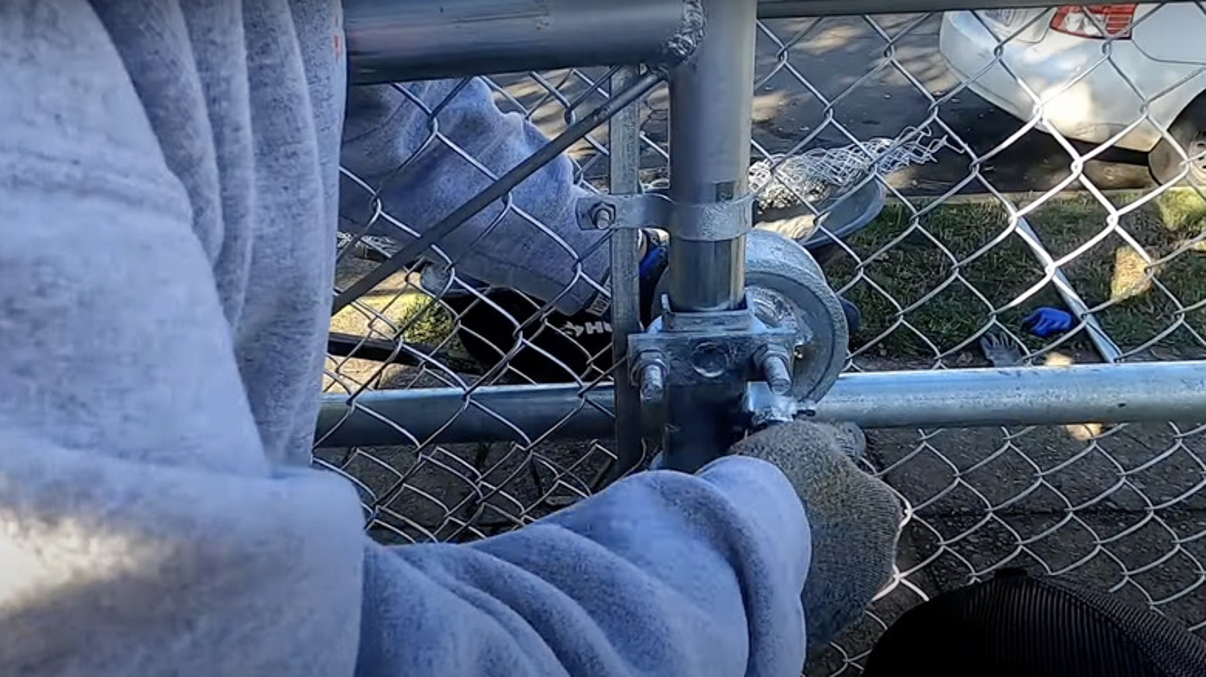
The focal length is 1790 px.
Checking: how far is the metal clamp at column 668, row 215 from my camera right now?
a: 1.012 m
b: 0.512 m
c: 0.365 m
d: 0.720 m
a
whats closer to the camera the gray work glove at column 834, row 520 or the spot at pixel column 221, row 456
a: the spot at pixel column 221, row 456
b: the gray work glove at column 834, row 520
a
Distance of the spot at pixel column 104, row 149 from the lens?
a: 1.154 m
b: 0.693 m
b
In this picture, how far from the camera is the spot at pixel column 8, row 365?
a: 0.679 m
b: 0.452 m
a
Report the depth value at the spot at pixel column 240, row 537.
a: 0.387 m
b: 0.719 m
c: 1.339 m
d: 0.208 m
b
